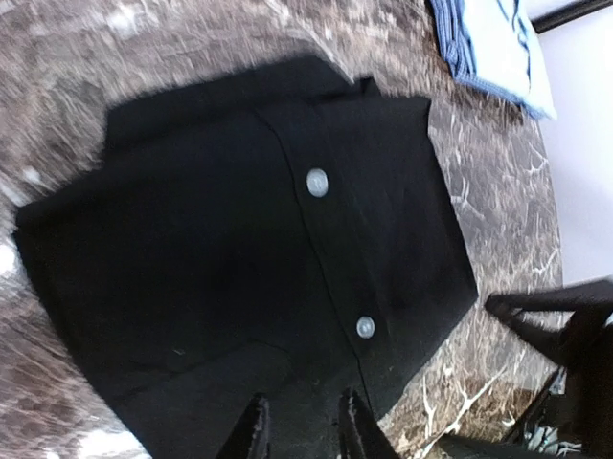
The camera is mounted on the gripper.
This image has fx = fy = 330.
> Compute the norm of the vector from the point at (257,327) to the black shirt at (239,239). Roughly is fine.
Around 5 cm.
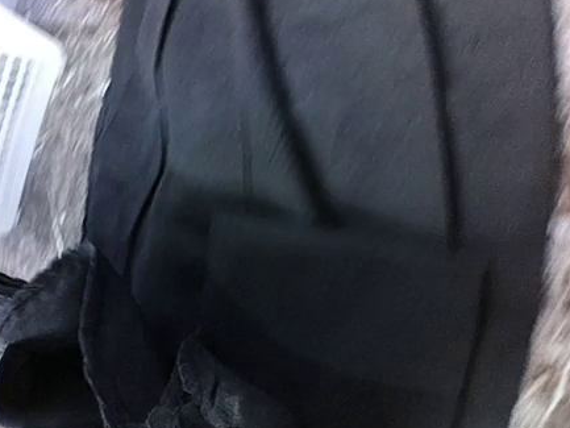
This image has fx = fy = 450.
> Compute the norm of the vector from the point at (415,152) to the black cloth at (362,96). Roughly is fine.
Around 3 cm.
